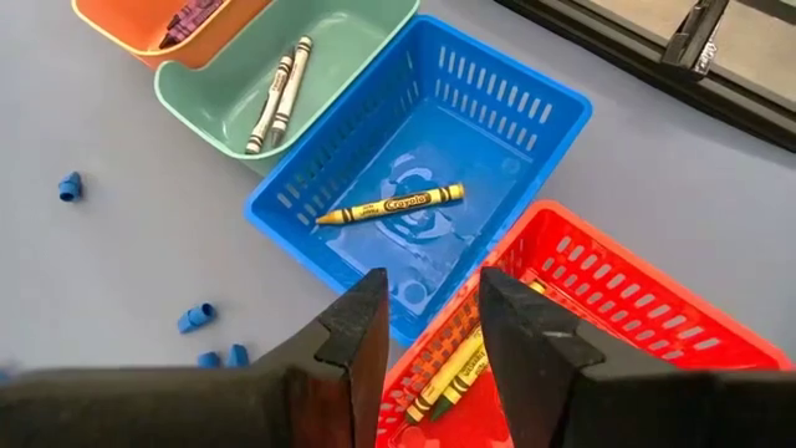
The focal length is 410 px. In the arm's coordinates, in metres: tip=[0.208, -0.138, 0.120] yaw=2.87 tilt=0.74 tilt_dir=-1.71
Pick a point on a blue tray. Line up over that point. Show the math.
Blue tray: at (449, 117)
Spot straight below the gripper: (440, 324)
Gap right in the image ≈ 0.010 m
Gap up in the image ≈ 0.142 m
Image right, in the arm's axes = (cos(yaw), sin(yaw)) = (cos(2.87), sin(2.87)) = (-0.963, 0.268)
Image up, in the arm's axes = (-sin(yaw), cos(yaw)) = (-0.268, -0.963)
Move = gap right × image right + gap up × image up = 0.010 × (-0.963, 0.268) + 0.142 × (-0.268, -0.963) = (-0.048, -0.134) m
Target = tip + move = (0.208, -0.138) + (-0.048, -0.134) = (0.160, -0.272) m
Distance to move = √((-0.048)² + (-0.134)²) = 0.142 m
Already lined up (within 0.02 m)? 0.142 ≥ 0.02, so no
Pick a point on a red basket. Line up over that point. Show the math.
Red basket: at (554, 249)
Spot straight below the gripper: (440, 324)
Gap right in the image ≈ 0.058 m
Gap up in the image ≈ 0.039 m
Image right, in the arm's axes = (cos(yaw), sin(yaw)) = (cos(2.87), sin(2.87)) = (-0.963, 0.268)
Image up, in the arm's axes = (-sin(yaw), cos(yaw)) = (-0.268, -0.963)
Move = gap right × image right + gap up × image up = 0.058 × (-0.963, 0.268) + 0.039 × (-0.268, -0.963) = (-0.066, -0.022) m
Target = tip + move = (0.208, -0.138) + (-0.066, -0.022) = (0.142, -0.160) m
Distance to move = √((-0.066)² + (-0.022)²) = 0.070 m
Already lined up (within 0.02 m)? 0.070 ≥ 0.02, so no
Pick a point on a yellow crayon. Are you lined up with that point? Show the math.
Yellow crayon: at (396, 204)
Spot straight below the gripper: (440, 324)
Gap right in the image ≈ -0.025 m
Gap up in the image ≈ 0.077 m
Image right, in the arm's axes = (cos(yaw), sin(yaw)) = (cos(2.87), sin(2.87)) = (-0.963, 0.268)
Image up, in the arm's axes = (-sin(yaw), cos(yaw)) = (-0.268, -0.963)
Move = gap right × image right + gap up × image up = -0.025 × (-0.963, 0.268) + 0.077 × (-0.268, -0.963) = (0.003, -0.081) m
Target = tip + move = (0.208, -0.138) + (0.003, -0.081) = (0.211, -0.219) m
Distance to move = √(0.003² + (-0.081)²) = 0.081 m
Lined up (within 0.02 m)? 0.081 ≥ 0.02, so no
